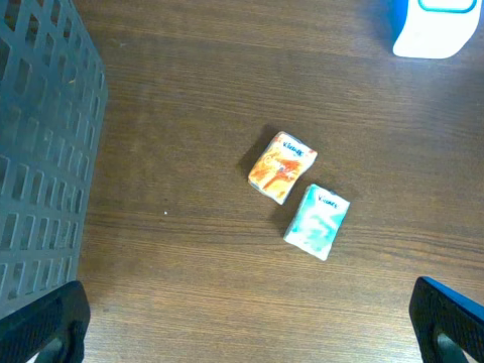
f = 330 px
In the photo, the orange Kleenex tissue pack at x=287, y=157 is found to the right of the gripper.
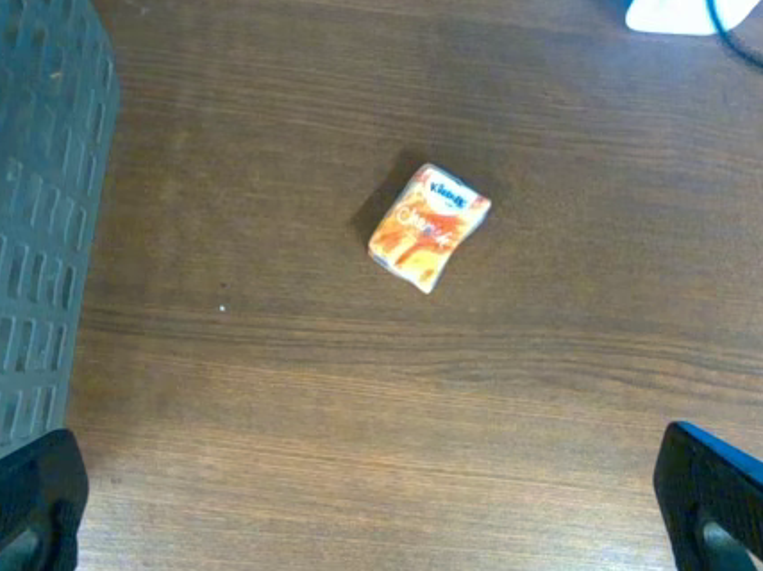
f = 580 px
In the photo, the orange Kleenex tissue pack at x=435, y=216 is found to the right of the gripper.
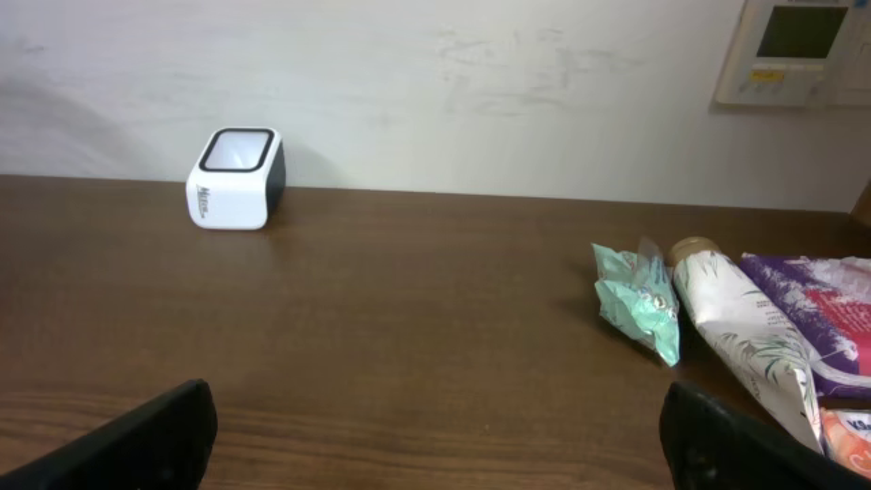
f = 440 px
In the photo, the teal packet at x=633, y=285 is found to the right of the gripper.
